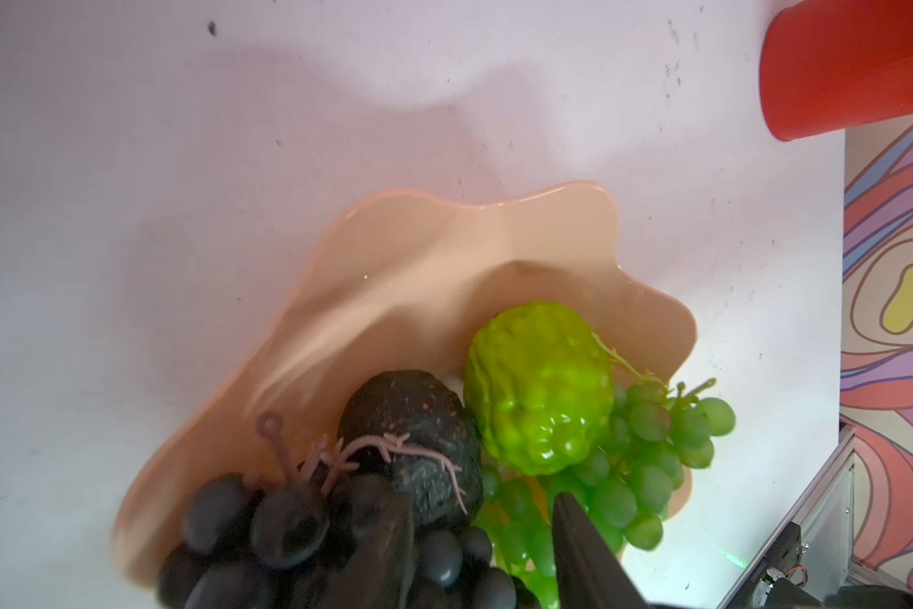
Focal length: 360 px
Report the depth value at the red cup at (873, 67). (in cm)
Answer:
26.0cm
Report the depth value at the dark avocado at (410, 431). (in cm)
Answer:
13.3cm
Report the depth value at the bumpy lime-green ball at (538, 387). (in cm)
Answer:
14.4cm
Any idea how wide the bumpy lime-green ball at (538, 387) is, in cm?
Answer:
6.8cm
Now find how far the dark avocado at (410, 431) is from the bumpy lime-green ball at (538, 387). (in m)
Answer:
0.052m
